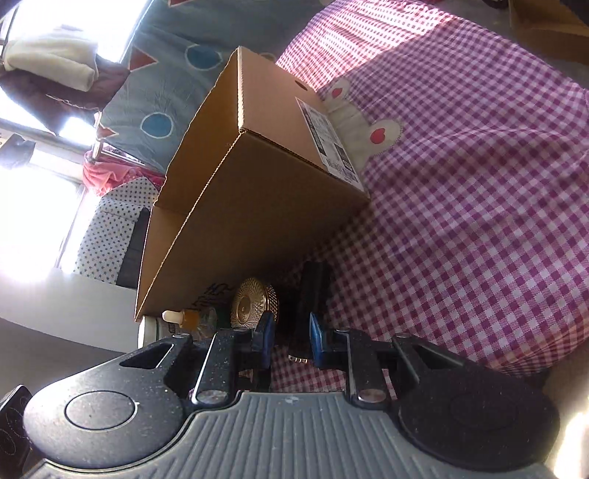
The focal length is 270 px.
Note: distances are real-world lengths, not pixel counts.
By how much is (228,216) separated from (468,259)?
146 millimetres

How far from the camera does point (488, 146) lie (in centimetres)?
11.9

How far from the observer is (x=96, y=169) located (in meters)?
1.48

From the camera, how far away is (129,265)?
1.07m

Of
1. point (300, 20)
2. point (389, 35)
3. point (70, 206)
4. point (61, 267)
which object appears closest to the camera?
point (389, 35)

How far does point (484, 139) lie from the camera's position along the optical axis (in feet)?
0.40

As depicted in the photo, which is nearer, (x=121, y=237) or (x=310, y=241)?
(x=310, y=241)

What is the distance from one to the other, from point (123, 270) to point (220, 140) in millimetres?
978

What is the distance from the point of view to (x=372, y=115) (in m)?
0.21

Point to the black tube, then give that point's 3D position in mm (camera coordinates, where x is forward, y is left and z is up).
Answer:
(311, 294), at (192, -12, -31)

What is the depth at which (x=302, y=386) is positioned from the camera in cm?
19.9

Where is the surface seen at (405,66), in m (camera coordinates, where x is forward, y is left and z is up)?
(0.187, -0.098, 0.162)

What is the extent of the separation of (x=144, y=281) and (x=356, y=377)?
0.35 metres

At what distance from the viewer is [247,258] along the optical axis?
0.22m

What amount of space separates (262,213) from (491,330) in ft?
0.50

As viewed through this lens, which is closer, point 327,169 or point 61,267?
point 327,169

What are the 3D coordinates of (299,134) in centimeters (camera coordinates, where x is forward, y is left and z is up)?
(16.9, -0.4, 7.6)

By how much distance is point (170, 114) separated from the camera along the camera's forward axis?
1.36 metres
